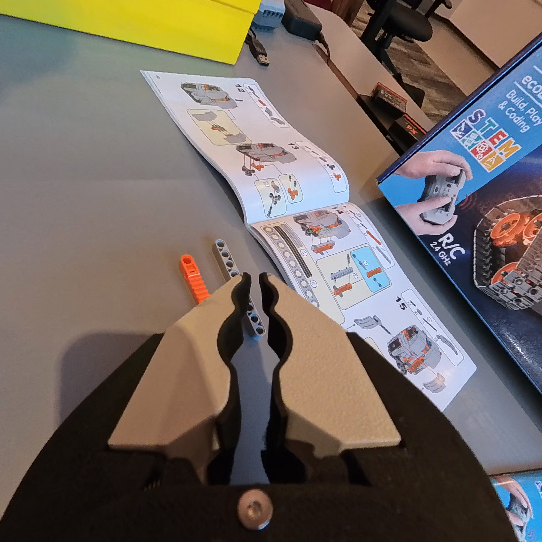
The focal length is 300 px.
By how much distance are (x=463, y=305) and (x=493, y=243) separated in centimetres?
7.0

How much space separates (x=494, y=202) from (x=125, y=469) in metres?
0.297

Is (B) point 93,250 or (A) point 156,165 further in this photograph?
(A) point 156,165

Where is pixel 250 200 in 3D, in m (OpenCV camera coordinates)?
(-0.017, -0.050, 0.229)

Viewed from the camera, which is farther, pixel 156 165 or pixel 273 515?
pixel 156 165

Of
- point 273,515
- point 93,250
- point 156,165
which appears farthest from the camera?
point 156,165

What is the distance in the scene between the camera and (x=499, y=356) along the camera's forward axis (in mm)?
271

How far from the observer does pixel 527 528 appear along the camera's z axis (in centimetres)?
17.8

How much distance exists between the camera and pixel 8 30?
0.239m

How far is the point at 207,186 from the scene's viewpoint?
0.236 m

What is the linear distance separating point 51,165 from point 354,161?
292 millimetres

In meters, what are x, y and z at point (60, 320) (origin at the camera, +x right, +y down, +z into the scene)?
(-0.104, 0.025, 0.140)

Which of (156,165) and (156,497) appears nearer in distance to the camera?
(156,497)

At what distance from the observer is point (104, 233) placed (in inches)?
6.96

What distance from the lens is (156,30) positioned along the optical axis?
29.6cm

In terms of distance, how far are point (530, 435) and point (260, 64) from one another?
463 millimetres

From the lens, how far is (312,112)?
37.9cm

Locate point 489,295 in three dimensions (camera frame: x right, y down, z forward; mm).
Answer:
(176, 22, 249)

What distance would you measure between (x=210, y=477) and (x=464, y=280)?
0.246 meters

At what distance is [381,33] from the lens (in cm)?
299.0

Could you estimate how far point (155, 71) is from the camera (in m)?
0.286

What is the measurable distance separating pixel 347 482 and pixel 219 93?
34.4 centimetres

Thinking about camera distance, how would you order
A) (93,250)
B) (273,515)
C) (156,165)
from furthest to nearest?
(156,165) > (93,250) > (273,515)
